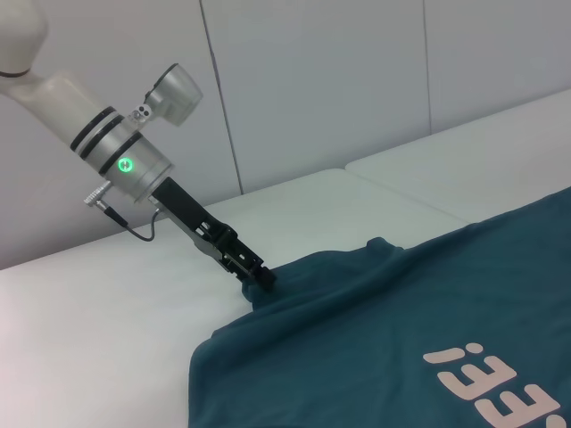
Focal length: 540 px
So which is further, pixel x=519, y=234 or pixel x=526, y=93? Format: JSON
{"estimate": "pixel x=526, y=93"}

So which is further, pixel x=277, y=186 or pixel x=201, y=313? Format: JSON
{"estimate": "pixel x=277, y=186"}

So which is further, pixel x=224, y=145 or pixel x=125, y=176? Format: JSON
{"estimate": "pixel x=224, y=145"}

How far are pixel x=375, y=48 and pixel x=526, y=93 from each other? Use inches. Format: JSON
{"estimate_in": 14.3}

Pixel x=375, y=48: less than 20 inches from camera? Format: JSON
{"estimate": false}

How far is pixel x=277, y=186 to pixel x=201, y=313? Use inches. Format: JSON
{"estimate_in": 14.4}

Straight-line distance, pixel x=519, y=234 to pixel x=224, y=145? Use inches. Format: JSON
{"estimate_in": 18.2}

